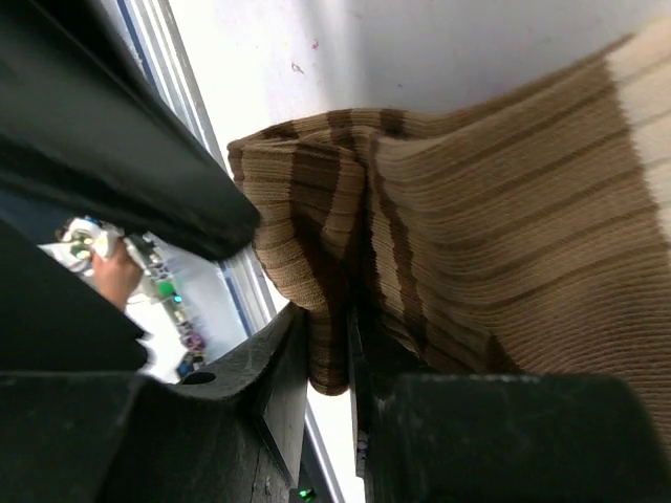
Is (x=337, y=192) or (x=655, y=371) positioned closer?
(x=655, y=371)

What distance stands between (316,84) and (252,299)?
202 mm

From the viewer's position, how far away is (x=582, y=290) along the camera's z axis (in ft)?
0.23

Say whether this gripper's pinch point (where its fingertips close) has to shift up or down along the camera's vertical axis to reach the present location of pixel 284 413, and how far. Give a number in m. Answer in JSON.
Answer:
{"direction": "down", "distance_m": 0.021}

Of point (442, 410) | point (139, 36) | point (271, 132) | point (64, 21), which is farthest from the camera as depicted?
point (139, 36)

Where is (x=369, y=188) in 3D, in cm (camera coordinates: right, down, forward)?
(0.7, -1.7, 11.4)

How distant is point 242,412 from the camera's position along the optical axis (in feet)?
0.20

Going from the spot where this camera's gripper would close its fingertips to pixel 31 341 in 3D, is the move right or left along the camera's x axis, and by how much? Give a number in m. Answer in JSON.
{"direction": "left", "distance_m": 0.049}

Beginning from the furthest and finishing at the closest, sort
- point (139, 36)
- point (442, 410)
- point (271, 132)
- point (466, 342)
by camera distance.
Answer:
point (139, 36) > point (271, 132) > point (466, 342) > point (442, 410)

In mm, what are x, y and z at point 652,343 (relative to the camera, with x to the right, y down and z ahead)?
(50, 15, 66)

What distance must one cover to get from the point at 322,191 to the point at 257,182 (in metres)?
0.02

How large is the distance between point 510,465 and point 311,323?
10.3 centimetres

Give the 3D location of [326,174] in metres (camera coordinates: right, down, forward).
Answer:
(-0.005, -0.020, 0.111)

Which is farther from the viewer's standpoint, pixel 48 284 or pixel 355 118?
pixel 355 118

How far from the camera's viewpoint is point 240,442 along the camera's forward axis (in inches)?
2.43

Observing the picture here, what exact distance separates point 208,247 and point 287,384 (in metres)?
0.06

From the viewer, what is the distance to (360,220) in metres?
0.12

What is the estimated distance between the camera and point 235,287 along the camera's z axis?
1.053 feet

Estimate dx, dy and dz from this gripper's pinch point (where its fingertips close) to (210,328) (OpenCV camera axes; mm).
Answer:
(-183, 93, 430)

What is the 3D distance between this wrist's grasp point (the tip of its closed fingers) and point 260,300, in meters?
0.15

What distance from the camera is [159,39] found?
23.2 centimetres

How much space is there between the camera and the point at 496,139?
6.9 centimetres

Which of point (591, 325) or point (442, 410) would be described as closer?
point (442, 410)

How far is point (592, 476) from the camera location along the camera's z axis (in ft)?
0.10

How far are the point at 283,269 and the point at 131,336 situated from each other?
0.158 feet

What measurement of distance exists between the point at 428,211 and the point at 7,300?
8.0 cm

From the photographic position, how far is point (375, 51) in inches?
3.98
